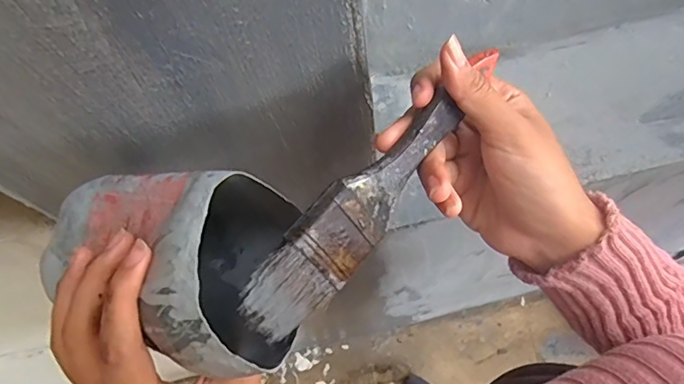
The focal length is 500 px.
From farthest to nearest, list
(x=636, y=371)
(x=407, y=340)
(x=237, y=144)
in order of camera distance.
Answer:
(x=407, y=340)
(x=237, y=144)
(x=636, y=371)

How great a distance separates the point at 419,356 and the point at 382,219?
1102mm

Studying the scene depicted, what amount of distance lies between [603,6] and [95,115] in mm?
500

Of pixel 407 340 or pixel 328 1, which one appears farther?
pixel 407 340

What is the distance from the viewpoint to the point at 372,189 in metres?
0.215

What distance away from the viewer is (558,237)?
0.780 feet

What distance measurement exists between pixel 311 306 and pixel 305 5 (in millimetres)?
128

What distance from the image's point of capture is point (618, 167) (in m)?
0.537

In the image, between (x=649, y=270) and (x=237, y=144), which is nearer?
(x=649, y=270)

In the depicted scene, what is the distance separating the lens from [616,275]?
0.247m

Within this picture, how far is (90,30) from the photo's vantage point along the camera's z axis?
204 millimetres

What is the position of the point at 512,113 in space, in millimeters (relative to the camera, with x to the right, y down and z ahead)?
(79, -36, 226)

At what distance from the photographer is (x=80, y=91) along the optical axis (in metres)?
0.237

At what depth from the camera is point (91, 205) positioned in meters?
0.259

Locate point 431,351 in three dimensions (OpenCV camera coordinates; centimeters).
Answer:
(22.2, 39.4, 123.5)

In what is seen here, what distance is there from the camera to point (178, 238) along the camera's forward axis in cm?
19.6

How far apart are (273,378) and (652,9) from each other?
43.04 inches

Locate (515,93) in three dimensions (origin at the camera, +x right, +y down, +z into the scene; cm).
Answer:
(8.8, -5.0, 24.7)

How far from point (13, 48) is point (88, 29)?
0.101 feet

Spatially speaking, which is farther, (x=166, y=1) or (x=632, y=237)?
(x=632, y=237)

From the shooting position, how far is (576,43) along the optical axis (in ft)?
1.815

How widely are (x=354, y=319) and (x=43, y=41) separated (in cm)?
113.9

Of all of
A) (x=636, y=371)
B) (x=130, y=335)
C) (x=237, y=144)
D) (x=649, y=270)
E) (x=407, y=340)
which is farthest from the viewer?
(x=407, y=340)
